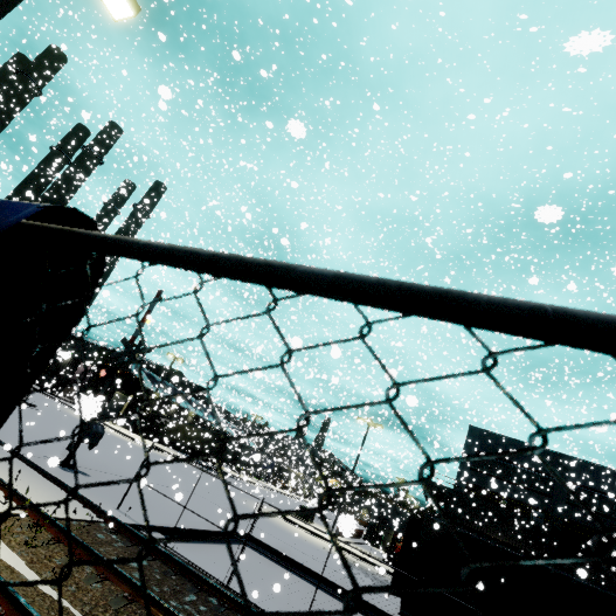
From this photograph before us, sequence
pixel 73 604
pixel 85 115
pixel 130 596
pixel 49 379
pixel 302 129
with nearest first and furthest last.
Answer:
pixel 302 129 → pixel 73 604 → pixel 130 596 → pixel 85 115 → pixel 49 379

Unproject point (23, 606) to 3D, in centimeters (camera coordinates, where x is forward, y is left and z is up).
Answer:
(417, 341, -357)

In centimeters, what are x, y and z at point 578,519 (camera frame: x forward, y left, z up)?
(3208, -2371, -1867)

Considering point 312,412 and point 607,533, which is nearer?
point 607,533

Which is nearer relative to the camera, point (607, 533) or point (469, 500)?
point (607, 533)

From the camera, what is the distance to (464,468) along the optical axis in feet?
120

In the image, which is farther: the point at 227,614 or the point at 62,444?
the point at 62,444

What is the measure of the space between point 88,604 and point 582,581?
11343 millimetres

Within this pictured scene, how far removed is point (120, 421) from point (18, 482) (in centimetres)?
597

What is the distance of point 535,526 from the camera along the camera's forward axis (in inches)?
1278

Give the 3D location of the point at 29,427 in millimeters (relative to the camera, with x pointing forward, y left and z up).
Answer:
(18628, 14378, -6180)

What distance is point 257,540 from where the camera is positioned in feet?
50.3

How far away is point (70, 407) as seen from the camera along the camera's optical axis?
135 ft

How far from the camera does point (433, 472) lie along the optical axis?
14.8 inches

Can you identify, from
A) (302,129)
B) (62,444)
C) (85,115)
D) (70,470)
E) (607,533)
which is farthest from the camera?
(62,444)

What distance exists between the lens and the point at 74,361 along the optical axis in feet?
162

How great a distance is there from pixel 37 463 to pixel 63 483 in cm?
231

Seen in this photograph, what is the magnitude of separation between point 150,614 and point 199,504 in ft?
64.5

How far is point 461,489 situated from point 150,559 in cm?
3555

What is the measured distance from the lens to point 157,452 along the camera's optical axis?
36011mm

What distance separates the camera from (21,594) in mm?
4774

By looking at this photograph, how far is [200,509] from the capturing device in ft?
52.8

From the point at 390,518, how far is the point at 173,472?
28769mm
